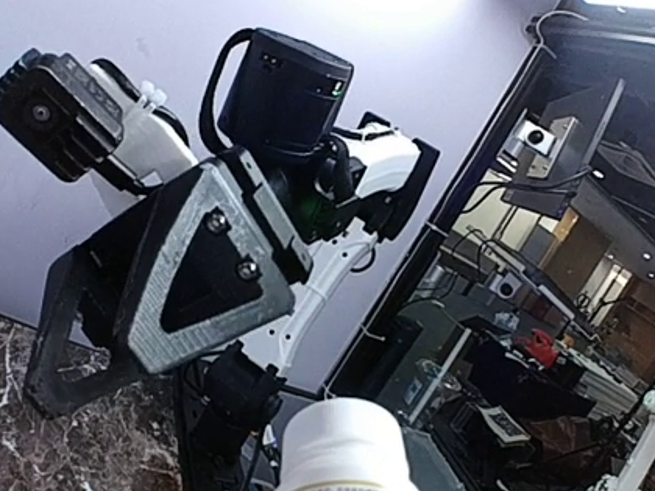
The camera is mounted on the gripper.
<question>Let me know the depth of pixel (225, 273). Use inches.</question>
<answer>Around 7.6 in.</answer>
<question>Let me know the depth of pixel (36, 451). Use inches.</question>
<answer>Around 18.0 in.</answer>
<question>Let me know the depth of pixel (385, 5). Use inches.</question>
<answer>Around 27.5 in.</answer>
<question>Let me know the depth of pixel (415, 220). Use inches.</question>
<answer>Around 33.0 in.</answer>
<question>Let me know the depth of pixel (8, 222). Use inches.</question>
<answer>Around 25.6 in.</answer>
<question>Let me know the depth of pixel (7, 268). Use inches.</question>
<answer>Around 26.4 in.</answer>
